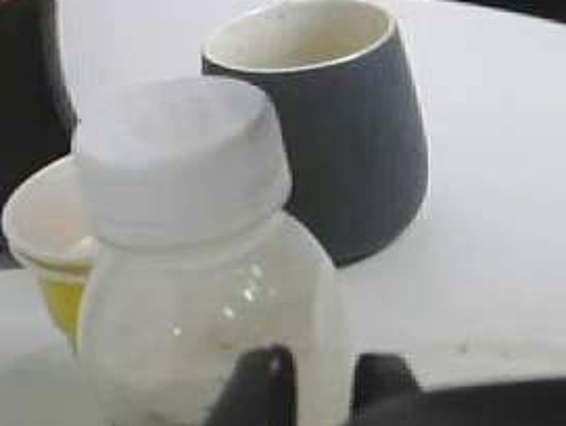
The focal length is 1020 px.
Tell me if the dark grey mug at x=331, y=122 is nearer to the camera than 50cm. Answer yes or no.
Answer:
Yes.
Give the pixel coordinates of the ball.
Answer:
Ball not found.
